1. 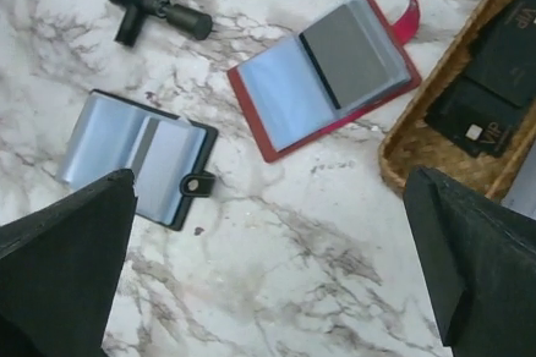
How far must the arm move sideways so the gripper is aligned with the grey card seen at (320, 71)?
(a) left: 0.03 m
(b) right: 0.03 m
b
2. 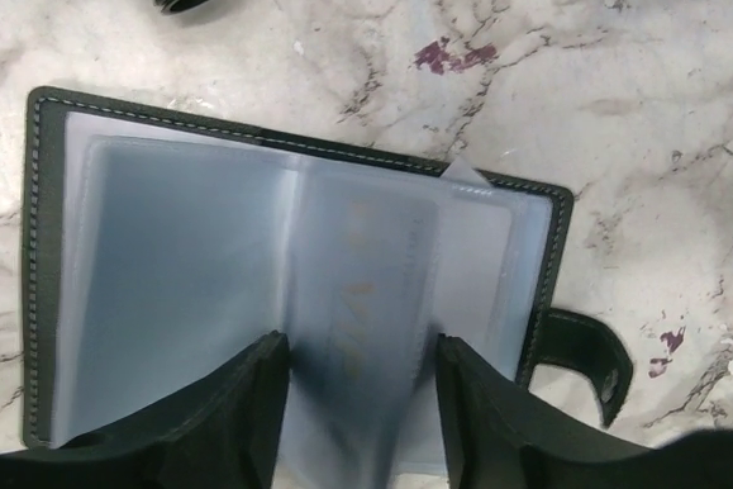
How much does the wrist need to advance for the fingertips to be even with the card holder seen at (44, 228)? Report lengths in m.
0.02 m
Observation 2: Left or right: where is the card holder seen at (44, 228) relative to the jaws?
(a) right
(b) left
b
